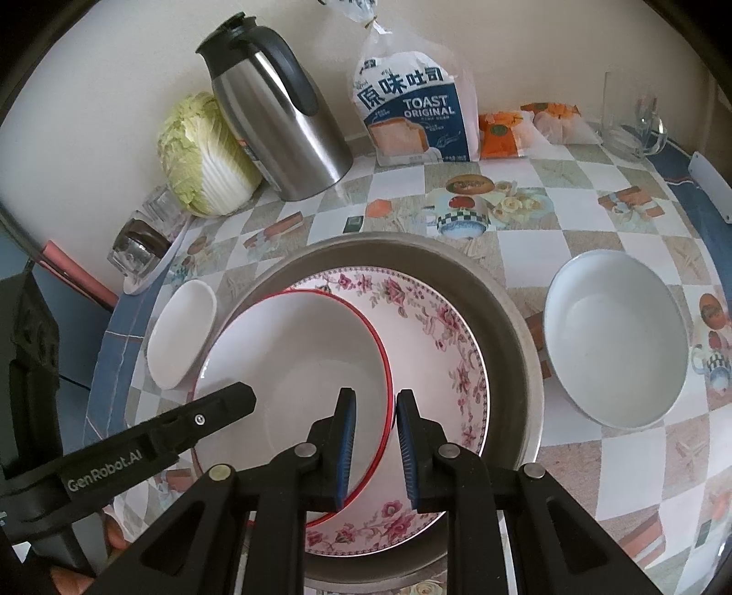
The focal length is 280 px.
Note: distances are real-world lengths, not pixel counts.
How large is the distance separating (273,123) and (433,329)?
0.977 ft

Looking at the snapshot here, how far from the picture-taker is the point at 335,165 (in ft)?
1.093

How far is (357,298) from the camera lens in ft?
0.645

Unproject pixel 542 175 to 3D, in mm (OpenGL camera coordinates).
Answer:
(193, 165, -241)

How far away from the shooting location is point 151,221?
455 mm

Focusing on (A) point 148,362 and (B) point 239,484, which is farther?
(A) point 148,362

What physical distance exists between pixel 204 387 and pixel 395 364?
4.64 inches

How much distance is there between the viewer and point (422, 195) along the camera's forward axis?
280 mm

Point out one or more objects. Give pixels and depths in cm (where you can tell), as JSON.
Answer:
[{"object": "steel thermos", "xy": [279, 119], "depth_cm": 25.4}, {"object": "white square bowl", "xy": [183, 334], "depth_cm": 27.3}, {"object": "pink-flowered plate", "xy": [435, 330], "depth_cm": 16.7}, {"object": "steel basin", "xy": [513, 330], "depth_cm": 13.5}, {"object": "round white bowl", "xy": [613, 339]}]

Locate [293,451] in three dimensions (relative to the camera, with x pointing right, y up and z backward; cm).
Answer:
(-2.3, -3.9, -7.6)

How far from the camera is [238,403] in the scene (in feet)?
0.445

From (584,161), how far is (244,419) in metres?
0.439

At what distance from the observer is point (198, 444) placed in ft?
0.385

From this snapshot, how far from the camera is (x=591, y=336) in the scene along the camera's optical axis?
152 mm

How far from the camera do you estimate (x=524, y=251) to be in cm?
21.3

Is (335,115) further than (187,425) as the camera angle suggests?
Yes

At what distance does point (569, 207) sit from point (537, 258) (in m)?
0.085

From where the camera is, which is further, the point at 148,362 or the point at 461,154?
the point at 461,154
